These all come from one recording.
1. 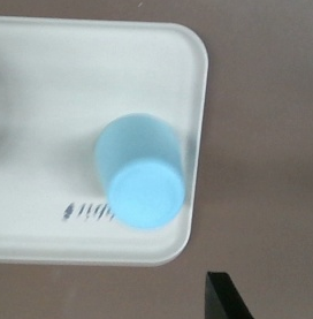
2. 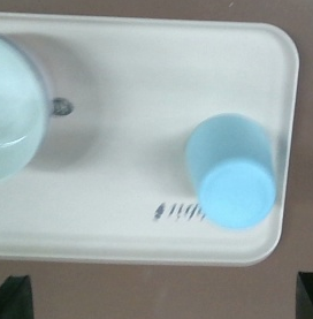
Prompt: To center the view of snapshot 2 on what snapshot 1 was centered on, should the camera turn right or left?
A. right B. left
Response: A

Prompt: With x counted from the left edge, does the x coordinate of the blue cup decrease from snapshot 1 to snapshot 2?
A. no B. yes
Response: A

